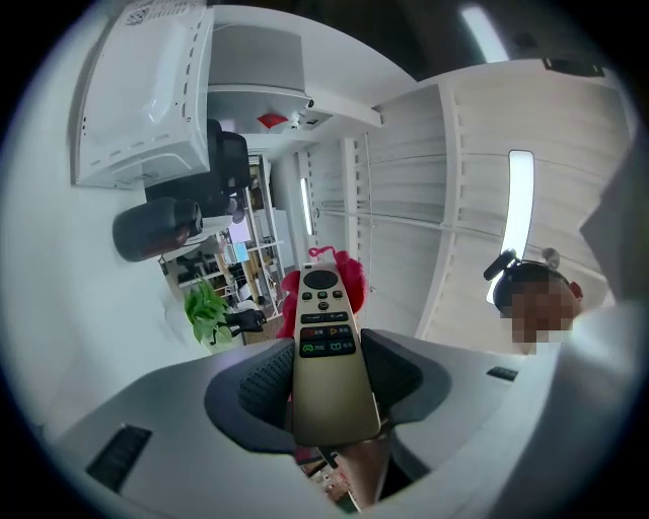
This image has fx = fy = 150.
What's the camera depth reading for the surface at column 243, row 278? 332 centimetres
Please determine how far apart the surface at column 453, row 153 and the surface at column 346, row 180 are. 148 centimetres
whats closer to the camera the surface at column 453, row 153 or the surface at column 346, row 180 the surface at column 453, row 153
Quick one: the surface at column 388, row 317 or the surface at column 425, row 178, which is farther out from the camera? the surface at column 388, row 317
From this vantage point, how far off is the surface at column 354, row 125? 151 centimetres
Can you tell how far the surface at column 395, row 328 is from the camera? 245 centimetres
